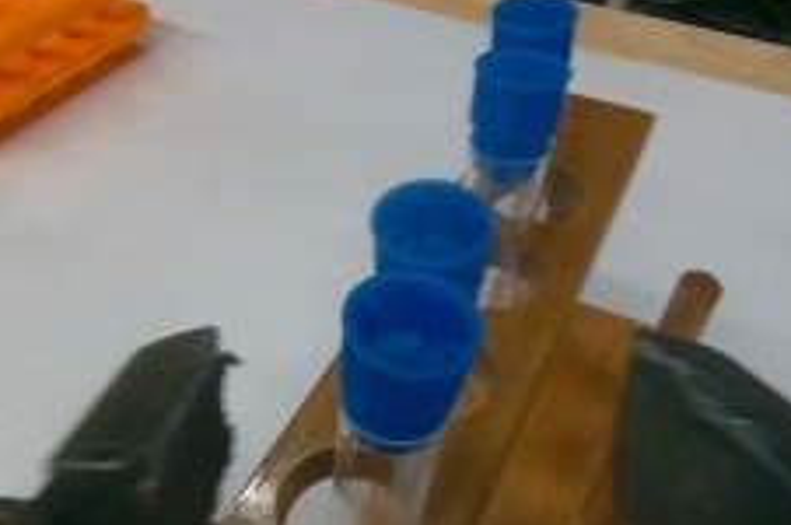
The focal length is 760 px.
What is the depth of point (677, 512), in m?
0.083
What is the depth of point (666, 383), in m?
0.084
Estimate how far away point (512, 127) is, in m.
0.127
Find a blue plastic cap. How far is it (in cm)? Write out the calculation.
Pixel: (533, 19)
Edge pixels: (491, 13), (573, 30)
Size in the image = √((573 - 491)² + (30 - 13)²) = 84 px
Physical size ≈ 1.6 cm
Depth = focal length × physical size / size in the image = 760 × 1.6 / 84 = 14.5 cm
